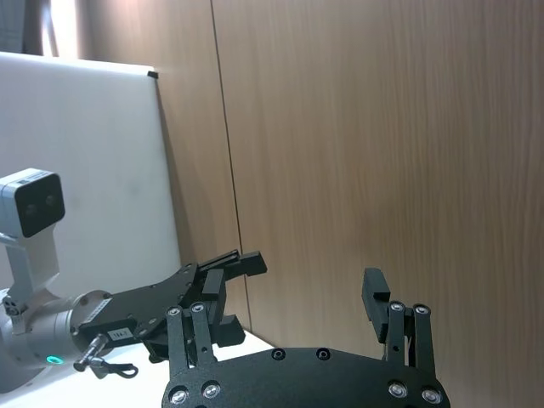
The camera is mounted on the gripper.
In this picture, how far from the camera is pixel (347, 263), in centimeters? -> Its depth is about 51.1 cm.
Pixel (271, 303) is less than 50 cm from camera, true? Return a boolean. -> False
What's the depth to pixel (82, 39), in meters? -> 1.468 m.
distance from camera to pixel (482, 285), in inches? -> Depth: 14.3 in.
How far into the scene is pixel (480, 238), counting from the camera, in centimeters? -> Maybe 35.6 cm.
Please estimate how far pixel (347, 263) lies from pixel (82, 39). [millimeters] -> My estimate is 1587 mm.
